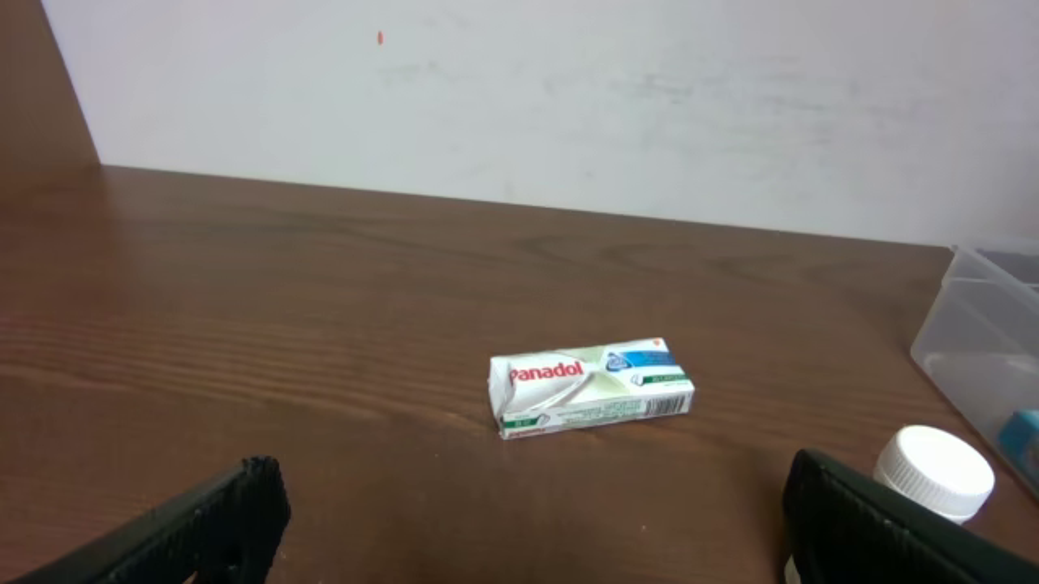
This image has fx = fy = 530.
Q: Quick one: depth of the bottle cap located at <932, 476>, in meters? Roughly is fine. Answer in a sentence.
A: The bottle cap located at <932, 476> appears at a camera distance of 0.17 meters.
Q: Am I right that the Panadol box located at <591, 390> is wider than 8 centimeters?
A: No
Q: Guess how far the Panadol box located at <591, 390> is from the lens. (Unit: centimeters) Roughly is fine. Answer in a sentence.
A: The estimated depth of the Panadol box located at <591, 390> from the camera is 32 centimeters.
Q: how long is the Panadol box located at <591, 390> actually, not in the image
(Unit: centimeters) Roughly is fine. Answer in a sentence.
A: Measured along its longest side, the Panadol box located at <591, 390> is about 13 centimeters.
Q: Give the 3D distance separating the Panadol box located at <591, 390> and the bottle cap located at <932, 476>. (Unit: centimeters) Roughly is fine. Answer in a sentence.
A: The direct distance between the Panadol box located at <591, 390> and the bottle cap located at <932, 476> works out to 17 centimeters.
